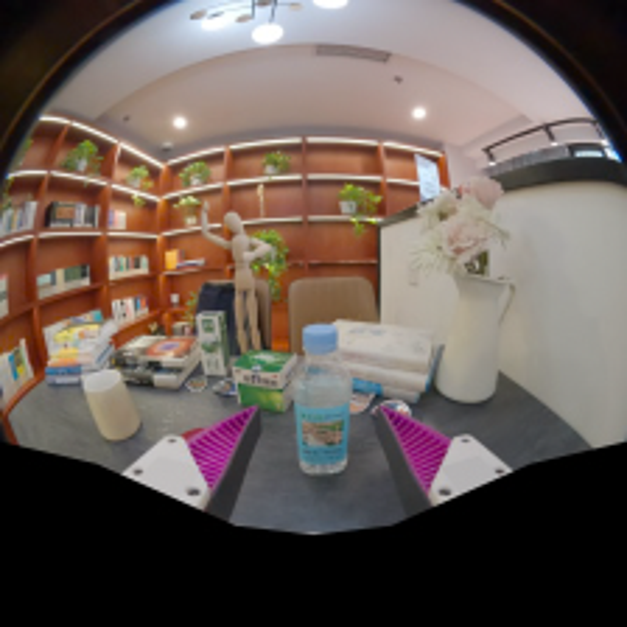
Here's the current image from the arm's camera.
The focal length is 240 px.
Looking through the camera, the grey worktop at pixel [317, 494] is about 0.2 meters away.
The Euclidean distance from the white vase at pixel [471, 337] to the surface at [186, 278] measures 3.1 meters.
The range from the camera to the white vase at pixel [471, 337] is 0.4 meters.
From the surface at [298, 272] to the grey worktop at pixel [317, 494] it is 2.6 meters.
Comparing how far the grey table at pixel [281, 477] and the surface at [272, 236] are from the camera, the nearer is the grey table at pixel [281, 477].
Going straight from the grey table at pixel [281, 477] to the surface at [334, 214] covers 2.7 meters.
In camera coordinates, the surface at [334, 214] has a depth of 2.6 meters.
